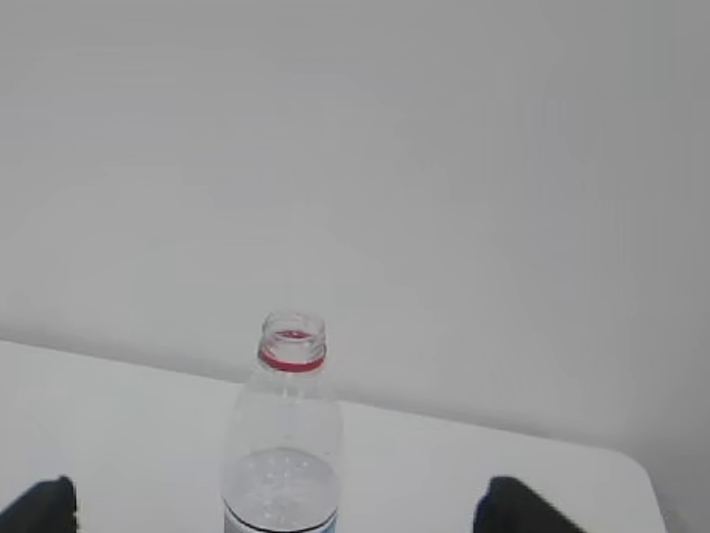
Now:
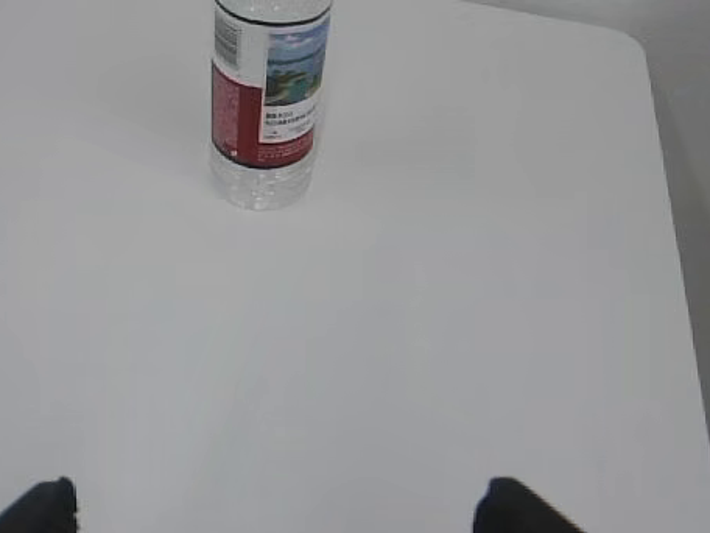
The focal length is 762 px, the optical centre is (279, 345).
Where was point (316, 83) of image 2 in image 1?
out of view
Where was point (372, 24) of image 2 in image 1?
[376, 455]
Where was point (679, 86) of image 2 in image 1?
[686, 502]
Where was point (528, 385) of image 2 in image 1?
out of view
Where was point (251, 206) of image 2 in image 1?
out of view
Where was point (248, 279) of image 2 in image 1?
out of view
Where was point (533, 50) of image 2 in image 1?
[535, 480]
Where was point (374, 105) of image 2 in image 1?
out of view
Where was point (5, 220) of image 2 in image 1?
out of view
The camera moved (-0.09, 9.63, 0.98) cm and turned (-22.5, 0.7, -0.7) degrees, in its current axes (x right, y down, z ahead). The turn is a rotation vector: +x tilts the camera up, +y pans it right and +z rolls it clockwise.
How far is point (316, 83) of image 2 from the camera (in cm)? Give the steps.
Same point in image 1: out of view, so can't triangulate
Depth ~ 40.9 cm
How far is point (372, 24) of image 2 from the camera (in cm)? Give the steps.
Same point in image 1: (376, 455)
Lens distortion: small
Without the rotation = (376, 455) rotated by (22.5, -0.7, 0.7) degrees = (369, 152)
Disparity in y = 152 - 24 = 128 px
Pixels from centre = 152 - 345 = -193 px
Depth = (focal length * move down - pixels from centre * move ahead) / disparity = (762 * 9.63 - (-193) * 0.98) / 128 = (7338.06 - (-189.14)) / 128 = 7527.2 / 128 = 58.8 cm
